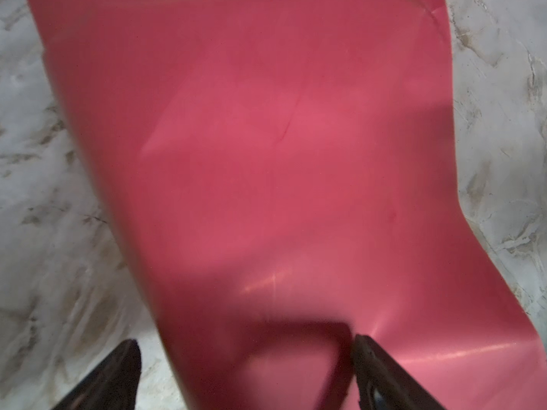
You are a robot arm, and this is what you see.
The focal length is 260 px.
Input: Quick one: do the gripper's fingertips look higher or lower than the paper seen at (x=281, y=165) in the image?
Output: The gripper's fingertips are lower in the image.
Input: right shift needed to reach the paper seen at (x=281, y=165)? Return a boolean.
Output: True
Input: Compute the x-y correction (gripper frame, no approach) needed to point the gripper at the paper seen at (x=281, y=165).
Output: It's 1.3 cm to the right and 6.1 cm up.
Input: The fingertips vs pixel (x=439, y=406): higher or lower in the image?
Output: In the image, the fingertips appear higher than pixel (x=439, y=406).
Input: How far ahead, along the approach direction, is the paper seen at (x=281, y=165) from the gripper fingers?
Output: I'd say 2.1 cm.
